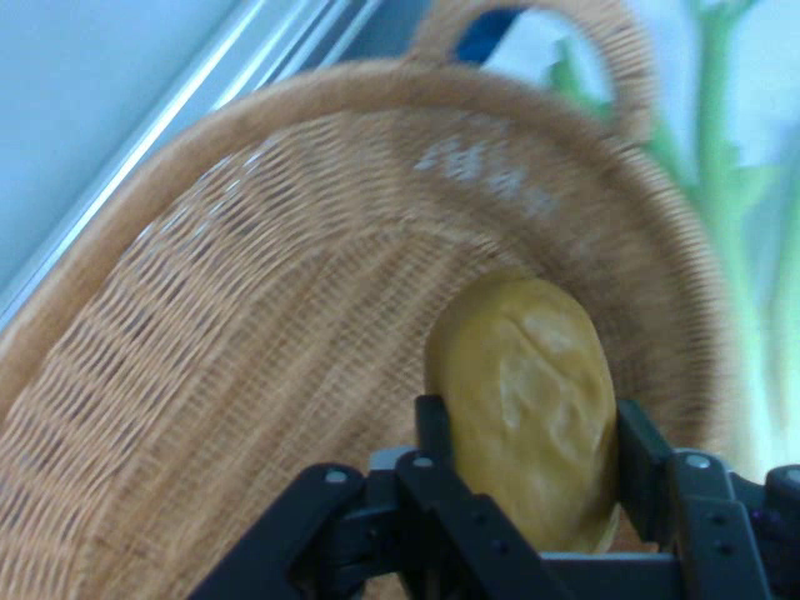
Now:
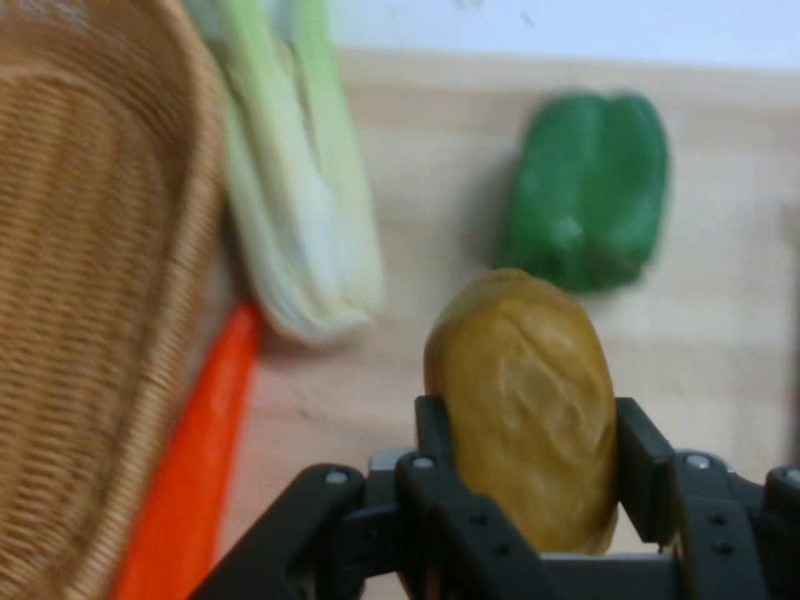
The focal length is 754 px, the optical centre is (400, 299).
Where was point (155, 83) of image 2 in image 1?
[626, 308]
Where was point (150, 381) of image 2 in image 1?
out of view
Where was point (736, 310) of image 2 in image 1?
out of view
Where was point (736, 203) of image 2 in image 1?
out of view
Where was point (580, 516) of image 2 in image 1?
moved
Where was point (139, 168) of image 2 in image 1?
hidden
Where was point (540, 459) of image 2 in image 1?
moved
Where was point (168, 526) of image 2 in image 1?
out of view
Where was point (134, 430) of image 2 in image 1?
out of view
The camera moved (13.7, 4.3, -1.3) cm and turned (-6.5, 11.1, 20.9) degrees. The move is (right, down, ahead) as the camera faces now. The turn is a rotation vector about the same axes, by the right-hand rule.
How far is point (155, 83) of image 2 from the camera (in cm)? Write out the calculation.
In image 1: (626, 308)
Lens distortion: small
Without the rotation = (626, 308) rotated by (6.5, -11.1, -20.9) degrees = (452, 172)
Disparity in x = 452 - 155 = 297 px
Pixels from centre = 452 - 400 = 52 px
Depth = (focal length * move right - pixels from centre * move ahead) / disparity = (754 * 13.7 - 52 * (-1.3)) / 297 = (10329.8 - (-67.6)) / 297 = 10397.4 / 297 = 35.0 cm
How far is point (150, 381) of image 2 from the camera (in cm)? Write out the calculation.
In image 1: out of view, so can't triangulate
Estimated depth: about 26.7 cm
